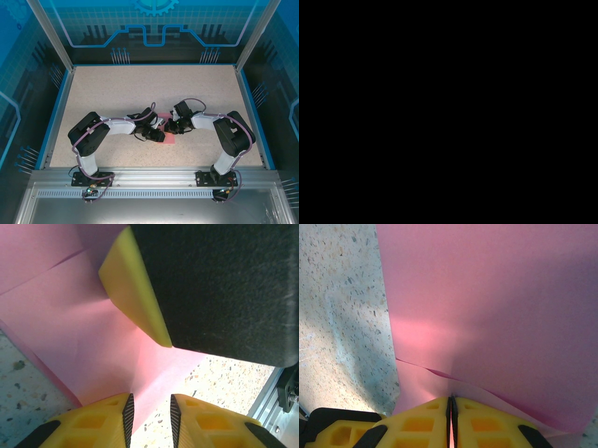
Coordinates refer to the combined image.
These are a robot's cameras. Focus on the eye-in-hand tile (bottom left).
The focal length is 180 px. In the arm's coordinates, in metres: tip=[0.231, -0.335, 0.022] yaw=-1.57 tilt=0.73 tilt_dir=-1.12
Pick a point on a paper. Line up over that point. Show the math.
Paper: at (70, 317)
Going straight down, the gripper lands at: (138, 393)
Gap right in the picture ≈ -0.033 m
Gap up in the picture ≈ 0.044 m
Picture right, in the arm's axes = (cos(yaw), sin(yaw)) = (cos(-1.57), sin(-1.57)) = (0.001, -1.000)
Picture up, in the arm's axes = (-sin(yaw), cos(yaw)) = (1.000, 0.001)
Move = gap right * picture right + gap up * picture up = -0.033 * (0.001, -1.000) + 0.044 * (1.000, 0.001) = (0.044, 0.033) m
Target = tip + move = (0.231, -0.335) + (0.044, 0.033) = (0.275, -0.302) m
Distance to move = sqrt(0.044^2 + 0.033^2) = 0.055 m
Lined up before moving (within 0.02 m)? 0.055 >= 0.02, so no
